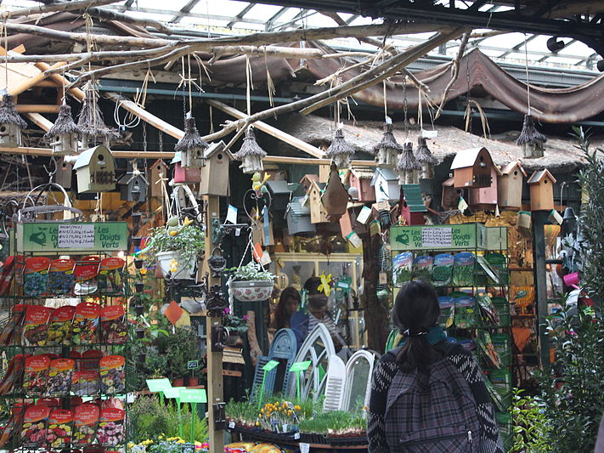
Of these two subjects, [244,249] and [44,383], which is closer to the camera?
[44,383]

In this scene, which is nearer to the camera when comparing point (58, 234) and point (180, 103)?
point (58, 234)

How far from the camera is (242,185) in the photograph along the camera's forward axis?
9.07 m

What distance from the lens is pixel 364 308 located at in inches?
337

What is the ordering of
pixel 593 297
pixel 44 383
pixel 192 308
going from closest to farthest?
pixel 593 297 → pixel 44 383 → pixel 192 308

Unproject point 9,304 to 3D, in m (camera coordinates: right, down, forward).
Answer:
(-1.84, 0.49, 5.12)

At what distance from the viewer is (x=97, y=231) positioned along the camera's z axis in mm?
4907

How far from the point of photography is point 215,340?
5.48 metres

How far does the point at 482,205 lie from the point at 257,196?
6.36 feet

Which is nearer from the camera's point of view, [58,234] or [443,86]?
[58,234]

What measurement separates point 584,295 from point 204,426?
3.76m

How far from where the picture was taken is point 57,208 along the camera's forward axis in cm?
540

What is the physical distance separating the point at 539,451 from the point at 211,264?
240 centimetres

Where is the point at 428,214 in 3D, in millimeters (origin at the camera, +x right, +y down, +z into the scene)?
(1229, -115, 7906)

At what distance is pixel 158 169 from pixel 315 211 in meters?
1.79

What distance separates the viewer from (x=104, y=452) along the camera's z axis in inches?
190

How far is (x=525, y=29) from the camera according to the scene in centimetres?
440

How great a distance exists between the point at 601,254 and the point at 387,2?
5.30 ft

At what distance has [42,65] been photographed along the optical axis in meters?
6.99

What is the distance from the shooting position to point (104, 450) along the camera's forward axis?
483 cm

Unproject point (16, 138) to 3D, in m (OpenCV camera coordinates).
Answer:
(-1.95, -0.60, 5.55)

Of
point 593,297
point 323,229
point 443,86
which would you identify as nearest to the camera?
point 593,297

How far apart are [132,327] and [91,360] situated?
49.5 inches
